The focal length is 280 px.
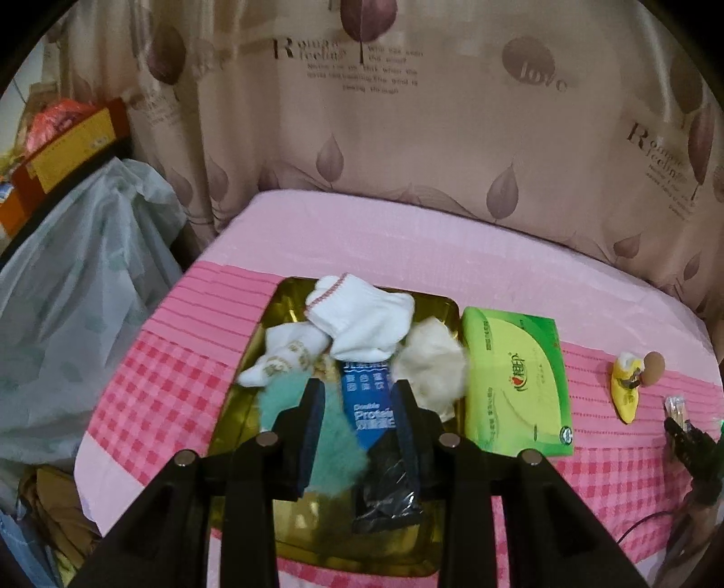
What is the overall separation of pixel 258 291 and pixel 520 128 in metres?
0.419

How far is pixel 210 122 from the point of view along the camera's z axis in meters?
0.313

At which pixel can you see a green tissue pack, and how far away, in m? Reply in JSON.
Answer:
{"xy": [516, 385], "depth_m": 0.171}

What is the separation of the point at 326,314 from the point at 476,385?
4.91 inches

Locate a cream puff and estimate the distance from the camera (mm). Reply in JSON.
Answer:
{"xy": [430, 371], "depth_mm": 182}

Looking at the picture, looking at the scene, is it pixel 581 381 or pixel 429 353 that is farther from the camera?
pixel 581 381

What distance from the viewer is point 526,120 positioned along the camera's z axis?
26.1 centimetres

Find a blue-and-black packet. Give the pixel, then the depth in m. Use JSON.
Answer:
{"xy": [371, 407], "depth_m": 0.186}

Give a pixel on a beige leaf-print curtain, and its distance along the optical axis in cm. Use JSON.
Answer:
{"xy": [407, 113], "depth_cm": 32.0}

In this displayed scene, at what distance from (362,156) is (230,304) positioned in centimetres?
30.2

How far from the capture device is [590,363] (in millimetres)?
240

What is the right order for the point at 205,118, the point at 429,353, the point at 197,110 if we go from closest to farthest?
the point at 429,353, the point at 205,118, the point at 197,110

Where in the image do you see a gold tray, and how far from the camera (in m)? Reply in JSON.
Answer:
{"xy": [289, 290], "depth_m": 0.260}

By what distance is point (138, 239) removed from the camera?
19.77 inches

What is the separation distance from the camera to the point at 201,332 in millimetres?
275

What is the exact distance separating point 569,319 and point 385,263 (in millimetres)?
259

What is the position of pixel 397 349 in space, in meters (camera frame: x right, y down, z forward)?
(0.031, 0.030, 0.208)

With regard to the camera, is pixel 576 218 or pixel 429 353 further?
pixel 576 218

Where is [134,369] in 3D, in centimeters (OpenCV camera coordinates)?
(-26.0, 6.9, 24.0)

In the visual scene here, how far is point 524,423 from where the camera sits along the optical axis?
0.503 ft

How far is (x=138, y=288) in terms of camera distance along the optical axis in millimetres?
530

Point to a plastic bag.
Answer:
(77, 294)

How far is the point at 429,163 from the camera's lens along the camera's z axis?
369mm
